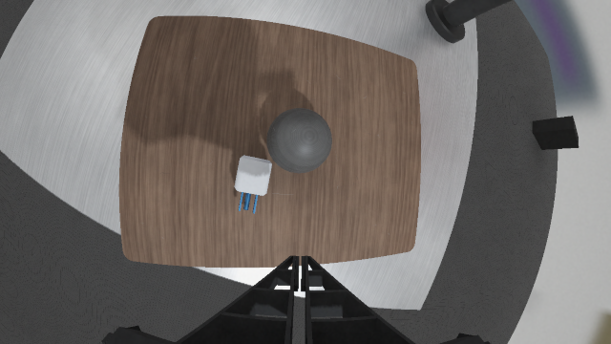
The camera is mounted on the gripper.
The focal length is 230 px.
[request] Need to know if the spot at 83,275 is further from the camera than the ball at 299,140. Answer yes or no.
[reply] Yes.
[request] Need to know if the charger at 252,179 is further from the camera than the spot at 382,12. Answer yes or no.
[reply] No.
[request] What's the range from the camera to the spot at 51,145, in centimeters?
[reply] Somewhere near 14.5 cm.
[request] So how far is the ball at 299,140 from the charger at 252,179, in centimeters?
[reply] roughly 5.1 cm
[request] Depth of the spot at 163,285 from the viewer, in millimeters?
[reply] Maybe 795 mm.
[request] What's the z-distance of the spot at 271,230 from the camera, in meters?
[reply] Around 0.221 m.
